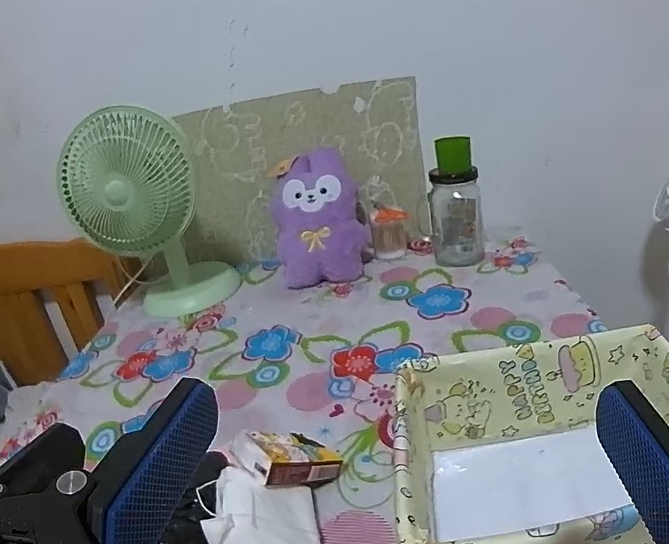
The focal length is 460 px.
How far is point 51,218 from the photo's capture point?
824mm

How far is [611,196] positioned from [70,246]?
1043mm

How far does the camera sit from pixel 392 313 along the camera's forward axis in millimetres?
572

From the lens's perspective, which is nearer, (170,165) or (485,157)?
(170,165)

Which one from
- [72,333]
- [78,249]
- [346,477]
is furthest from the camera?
[72,333]

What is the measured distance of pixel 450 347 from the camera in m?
0.483

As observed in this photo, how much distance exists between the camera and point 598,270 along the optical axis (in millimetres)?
796

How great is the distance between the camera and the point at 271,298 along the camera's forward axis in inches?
26.82

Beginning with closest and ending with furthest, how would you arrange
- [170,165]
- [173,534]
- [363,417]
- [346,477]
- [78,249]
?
[173,534], [346,477], [363,417], [170,165], [78,249]

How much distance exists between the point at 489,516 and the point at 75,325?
2.988 ft

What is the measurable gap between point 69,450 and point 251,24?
718mm

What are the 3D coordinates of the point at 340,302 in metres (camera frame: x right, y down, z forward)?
(0.008, 0.042, 0.627)

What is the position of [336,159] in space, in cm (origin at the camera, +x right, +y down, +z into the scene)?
(0.1, -18.0, 72.7)

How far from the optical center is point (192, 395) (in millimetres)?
105

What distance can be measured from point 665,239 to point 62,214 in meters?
1.226

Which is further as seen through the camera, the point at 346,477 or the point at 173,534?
the point at 346,477

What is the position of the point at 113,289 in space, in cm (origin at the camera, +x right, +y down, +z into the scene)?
(-43.5, 3.7, 83.1)

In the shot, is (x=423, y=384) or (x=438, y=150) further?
(x=438, y=150)

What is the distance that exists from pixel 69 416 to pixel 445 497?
436mm

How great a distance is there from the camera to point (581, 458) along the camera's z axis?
0.289m

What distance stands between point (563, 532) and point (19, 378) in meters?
1.219

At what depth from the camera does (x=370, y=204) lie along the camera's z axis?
784 millimetres

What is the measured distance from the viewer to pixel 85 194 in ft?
1.851
